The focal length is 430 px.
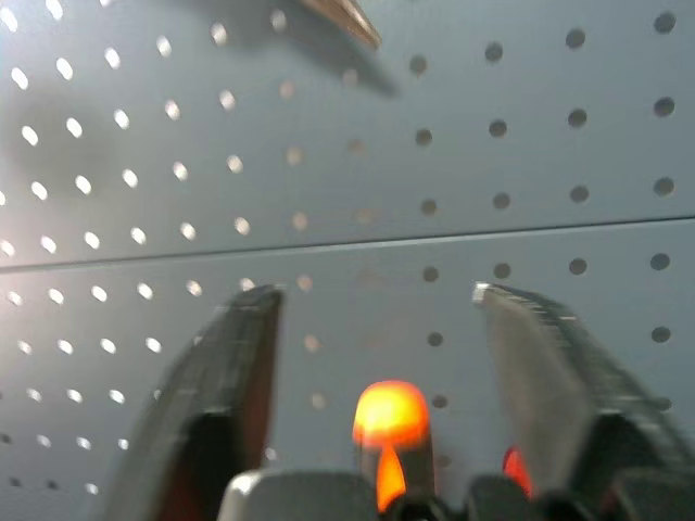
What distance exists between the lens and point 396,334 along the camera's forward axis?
17.6 cm

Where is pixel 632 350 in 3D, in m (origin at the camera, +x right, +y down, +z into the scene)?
(0.111, 0.034, 0.165)

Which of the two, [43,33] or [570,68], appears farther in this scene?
[43,33]

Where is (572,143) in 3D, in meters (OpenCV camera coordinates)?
(0.082, -0.043, 0.155)

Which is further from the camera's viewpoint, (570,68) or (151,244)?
(151,244)

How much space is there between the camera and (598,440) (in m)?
0.06

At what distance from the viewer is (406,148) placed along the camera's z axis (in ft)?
0.54

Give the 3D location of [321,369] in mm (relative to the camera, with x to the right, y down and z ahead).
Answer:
(-11, 46, 183)

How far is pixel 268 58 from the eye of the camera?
0.17 meters

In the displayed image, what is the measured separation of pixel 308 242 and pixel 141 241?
0.08m

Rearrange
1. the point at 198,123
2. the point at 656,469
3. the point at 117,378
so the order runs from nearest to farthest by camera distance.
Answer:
the point at 656,469
the point at 198,123
the point at 117,378

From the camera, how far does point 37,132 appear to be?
188 mm

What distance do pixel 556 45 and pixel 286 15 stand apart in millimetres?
100

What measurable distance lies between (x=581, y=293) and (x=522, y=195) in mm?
44

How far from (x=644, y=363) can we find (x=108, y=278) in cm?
22.9

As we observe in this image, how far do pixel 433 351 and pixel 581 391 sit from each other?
0.11 m

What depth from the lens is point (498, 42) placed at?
15.2 cm

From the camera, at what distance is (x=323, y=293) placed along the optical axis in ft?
0.59

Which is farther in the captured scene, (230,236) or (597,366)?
(230,236)

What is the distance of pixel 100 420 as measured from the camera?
0.20 m

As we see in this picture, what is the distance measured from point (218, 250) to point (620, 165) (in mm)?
160

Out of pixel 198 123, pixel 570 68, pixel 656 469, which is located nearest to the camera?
pixel 656 469

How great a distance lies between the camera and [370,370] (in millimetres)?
180
